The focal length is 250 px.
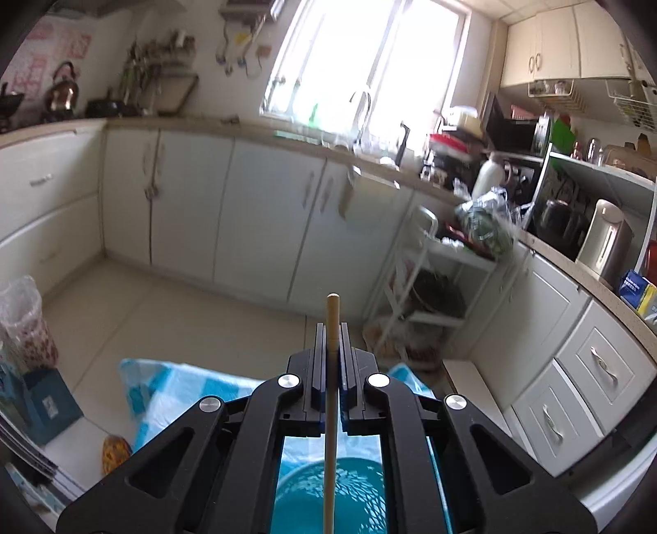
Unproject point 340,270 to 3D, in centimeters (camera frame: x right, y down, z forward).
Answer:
(6.1, 1.4, 110.3)

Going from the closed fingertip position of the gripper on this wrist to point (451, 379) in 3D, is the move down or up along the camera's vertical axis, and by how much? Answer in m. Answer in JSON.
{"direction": "down", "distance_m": 0.347}

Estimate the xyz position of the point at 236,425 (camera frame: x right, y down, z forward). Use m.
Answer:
(-0.028, 0.049, 0.064)

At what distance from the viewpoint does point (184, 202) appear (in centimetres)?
93.1

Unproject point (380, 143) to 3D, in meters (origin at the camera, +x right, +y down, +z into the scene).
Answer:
(0.319, -0.725, 1.336)

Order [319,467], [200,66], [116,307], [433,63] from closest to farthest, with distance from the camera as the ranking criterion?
[319,467] < [116,307] < [200,66] < [433,63]

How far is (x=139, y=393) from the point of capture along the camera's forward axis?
32.1 centimetres

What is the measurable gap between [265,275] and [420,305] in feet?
2.19

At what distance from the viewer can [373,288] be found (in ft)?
3.78

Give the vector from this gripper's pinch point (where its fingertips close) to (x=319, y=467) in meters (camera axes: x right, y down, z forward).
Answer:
(-0.005, 0.121, 0.022)

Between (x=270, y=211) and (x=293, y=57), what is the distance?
105.2 cm

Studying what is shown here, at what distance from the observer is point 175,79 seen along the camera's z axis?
99.9cm

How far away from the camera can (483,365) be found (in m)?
0.79

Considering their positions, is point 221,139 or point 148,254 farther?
point 148,254

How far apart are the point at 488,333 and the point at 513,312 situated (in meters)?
0.15

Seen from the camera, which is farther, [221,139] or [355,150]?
[355,150]

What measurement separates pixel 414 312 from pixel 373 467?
0.78 meters

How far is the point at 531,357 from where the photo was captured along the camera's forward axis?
1.895ft

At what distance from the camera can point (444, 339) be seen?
41.10 inches

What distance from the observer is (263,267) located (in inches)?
42.61

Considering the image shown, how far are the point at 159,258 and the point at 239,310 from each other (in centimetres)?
48.1

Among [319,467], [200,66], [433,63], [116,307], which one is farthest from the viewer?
[433,63]

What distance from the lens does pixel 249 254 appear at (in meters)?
1.05

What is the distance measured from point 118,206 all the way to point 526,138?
2.16 metres

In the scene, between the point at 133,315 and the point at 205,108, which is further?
the point at 205,108

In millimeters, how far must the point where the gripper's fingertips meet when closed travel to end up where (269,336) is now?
992

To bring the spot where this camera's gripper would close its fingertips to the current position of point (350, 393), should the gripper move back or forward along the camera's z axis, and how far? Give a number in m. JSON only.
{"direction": "back", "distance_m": 0.053}
